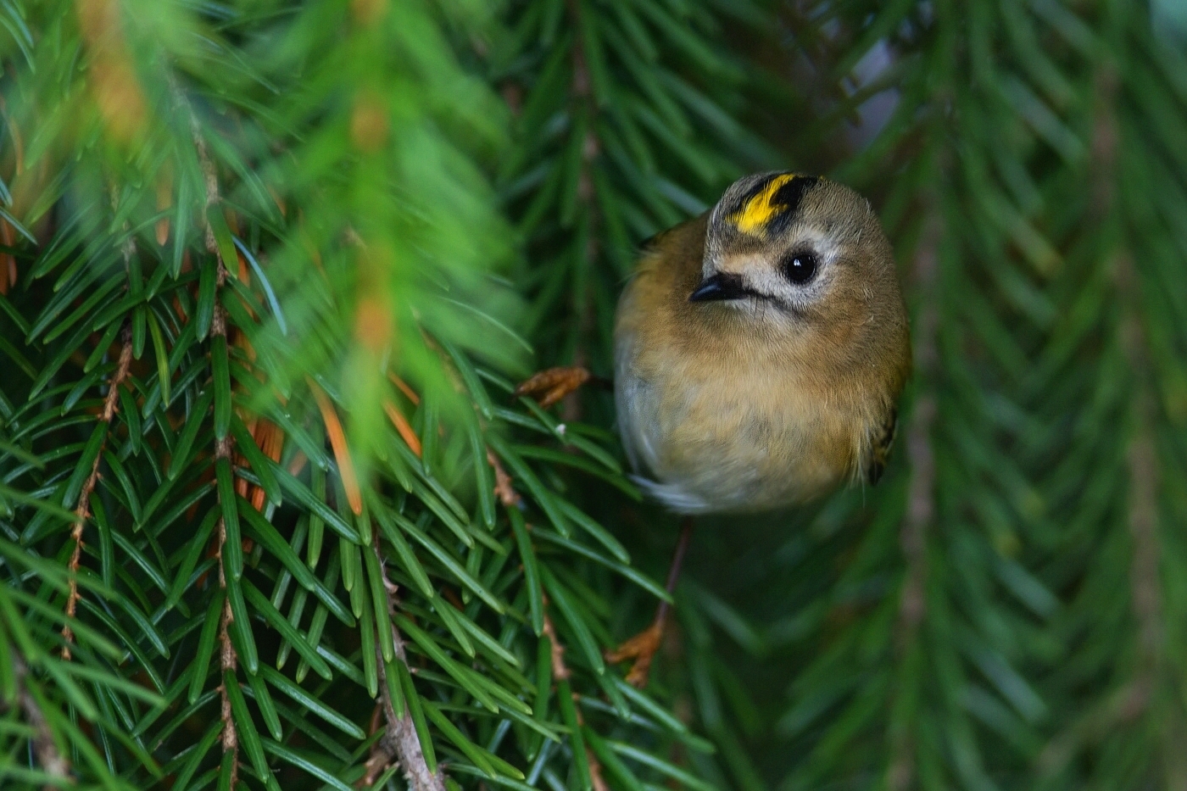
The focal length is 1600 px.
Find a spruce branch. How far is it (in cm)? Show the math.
Position in the image: (91, 485)
Endpoints: (62, 655), (126, 325)
Size in pixels = sqrt((126 - 62)^2 + (655 - 325)^2) = 336 px
Real size: about 3.4 cm
Distance from the camera = focal length * real size / size in pixels = 1600 * 3.4 / 336 = 16.2 cm
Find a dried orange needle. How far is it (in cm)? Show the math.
Position in the image: (338, 448)
Endpoints: (308, 376), (359, 513)
Size in pixels = sqrt((359 - 308)^2 + (513 - 376)^2) = 146 px
Real size: about 1.5 cm
Distance from the camera = focal length * real size / size in pixels = 1600 * 1.5 / 146 = 16.4 cm
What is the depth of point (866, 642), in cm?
22.8
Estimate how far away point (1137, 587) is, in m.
0.231
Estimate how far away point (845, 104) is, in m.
0.237
